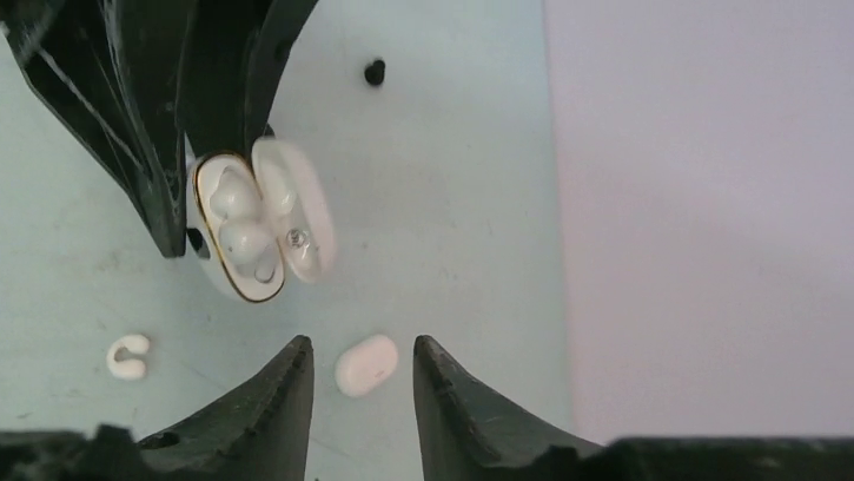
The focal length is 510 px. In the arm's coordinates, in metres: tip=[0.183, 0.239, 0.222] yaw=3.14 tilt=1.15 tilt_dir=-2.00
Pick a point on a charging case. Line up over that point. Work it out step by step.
Charging case: pixel (295, 218)
Where the gripper would land: (127, 341)
Offset right in the image ≈ -0.003 m
Offset up in the image ≈ 0.042 m
Image right, in the arm's axes = (cos(yaw), sin(yaw)) = (cos(3.14), sin(3.14)) = (-1.000, 0.002)
Image up, in the arm's axes = (-sin(yaw), cos(yaw)) = (-0.002, -1.000)
Move = offset right × image right + offset up × image up = -0.003 × (-1.000, 0.002) + 0.042 × (-0.002, -1.000) = (0.003, -0.042) m
New position = tip + move = (0.183, 0.239) + (0.003, -0.042) = (0.186, 0.197) m
Length of the move = √(0.003² + (-0.042)²) = 0.042 m
Lined up to begin with (within 0.02 m)? 0.042 ≥ 0.02, so no
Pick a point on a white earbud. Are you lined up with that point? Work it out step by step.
White earbud: pixel (236, 203)
Where the gripper would land: (127, 341)
Offset right in the image ≈ -0.022 m, ignoring height (the point only appears right of the landing spot because of the viewpoint)
Offset up in the image ≈ 0.046 m
Image right, in the arm's axes = (cos(yaw), sin(yaw)) = (cos(3.14), sin(3.14)) = (-1.000, 0.002)
Image up, in the arm's axes = (-sin(yaw), cos(yaw)) = (-0.002, -1.000)
Move = offset right × image right + offset up × image up = -0.022 × (-1.000, 0.002) + 0.046 × (-0.002, -1.000) = (0.022, -0.046) m
New position = tip + move = (0.183, 0.239) + (0.022, -0.046) = (0.205, 0.193) m
Length of the move = √(0.022² + (-0.046)²) = 0.051 m
Lined up (within 0.02 m)? 0.051 ≥ 0.02, so no
